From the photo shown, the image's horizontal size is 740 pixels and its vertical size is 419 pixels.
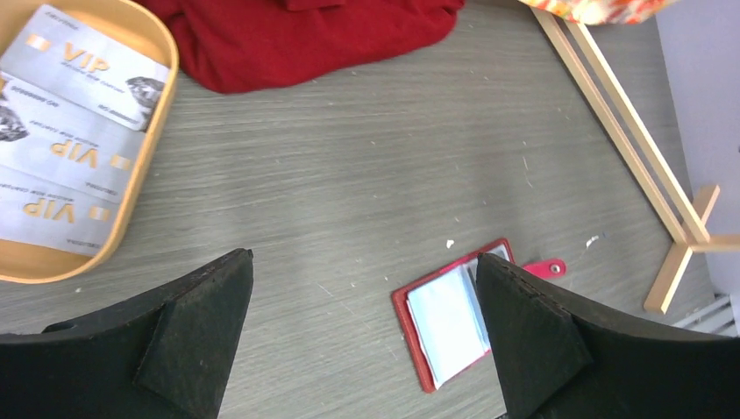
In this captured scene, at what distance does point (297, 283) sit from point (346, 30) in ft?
0.750

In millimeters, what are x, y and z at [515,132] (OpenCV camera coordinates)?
(177, -93, 458)

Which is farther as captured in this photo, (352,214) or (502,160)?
(502,160)

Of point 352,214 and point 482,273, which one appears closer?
point 482,273

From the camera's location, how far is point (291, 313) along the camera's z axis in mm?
316

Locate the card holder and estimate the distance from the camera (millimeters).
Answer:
(447,319), 370 millimeters

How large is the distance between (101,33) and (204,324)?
0.867 feet

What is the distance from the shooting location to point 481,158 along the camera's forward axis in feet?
1.407

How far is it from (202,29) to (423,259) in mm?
273

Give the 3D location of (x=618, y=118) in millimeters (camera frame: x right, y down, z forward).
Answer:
(350, -128, 530)

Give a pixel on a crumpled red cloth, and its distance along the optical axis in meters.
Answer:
[296,39], 0.319 meters

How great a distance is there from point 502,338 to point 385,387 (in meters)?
0.259

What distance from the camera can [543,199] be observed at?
464mm

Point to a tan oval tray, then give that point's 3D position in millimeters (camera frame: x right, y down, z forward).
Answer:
[128,194], at (-154, -10, 239)

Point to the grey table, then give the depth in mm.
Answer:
(349,157), 357 mm

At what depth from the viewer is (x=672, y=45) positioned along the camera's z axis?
632 mm

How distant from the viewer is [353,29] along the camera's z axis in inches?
13.55

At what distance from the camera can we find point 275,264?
31.5 cm

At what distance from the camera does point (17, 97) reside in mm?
240

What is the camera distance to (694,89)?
0.615 meters

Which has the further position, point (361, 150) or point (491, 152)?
point (491, 152)
